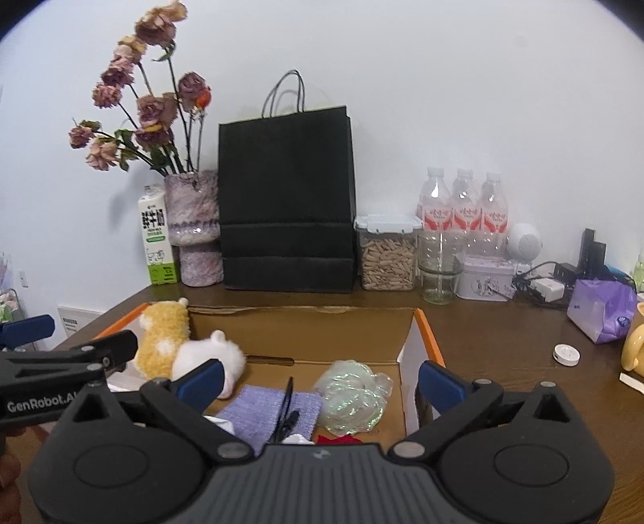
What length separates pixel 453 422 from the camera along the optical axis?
65mm

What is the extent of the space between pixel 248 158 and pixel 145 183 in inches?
14.83

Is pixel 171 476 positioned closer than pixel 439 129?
Yes

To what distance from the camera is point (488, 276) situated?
0.46 meters

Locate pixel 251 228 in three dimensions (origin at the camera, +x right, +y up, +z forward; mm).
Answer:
(-131, 115, 534)

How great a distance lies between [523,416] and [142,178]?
34.16 inches

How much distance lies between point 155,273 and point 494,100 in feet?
2.76

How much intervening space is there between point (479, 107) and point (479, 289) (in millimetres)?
375

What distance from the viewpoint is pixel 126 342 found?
15.0 centimetres

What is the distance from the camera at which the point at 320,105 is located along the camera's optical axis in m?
0.53

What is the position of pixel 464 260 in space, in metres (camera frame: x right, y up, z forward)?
(0.250, 0.054, 0.484)

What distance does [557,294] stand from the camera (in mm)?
446

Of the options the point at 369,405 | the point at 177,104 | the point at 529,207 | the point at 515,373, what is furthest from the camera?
the point at 529,207

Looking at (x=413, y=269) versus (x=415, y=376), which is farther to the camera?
(x=413, y=269)

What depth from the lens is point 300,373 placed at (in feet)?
1.04

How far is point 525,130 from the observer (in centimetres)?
45.7

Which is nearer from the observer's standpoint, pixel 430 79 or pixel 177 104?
pixel 177 104

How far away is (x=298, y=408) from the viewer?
0.735ft

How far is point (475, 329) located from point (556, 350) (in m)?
0.13

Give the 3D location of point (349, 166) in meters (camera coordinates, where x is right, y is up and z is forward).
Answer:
(0.044, 0.206, 0.464)

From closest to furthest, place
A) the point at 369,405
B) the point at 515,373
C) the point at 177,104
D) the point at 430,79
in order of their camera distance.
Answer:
the point at 369,405, the point at 515,373, the point at 177,104, the point at 430,79

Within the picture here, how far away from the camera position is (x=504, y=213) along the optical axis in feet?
1.63

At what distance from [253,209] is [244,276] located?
0.428 feet
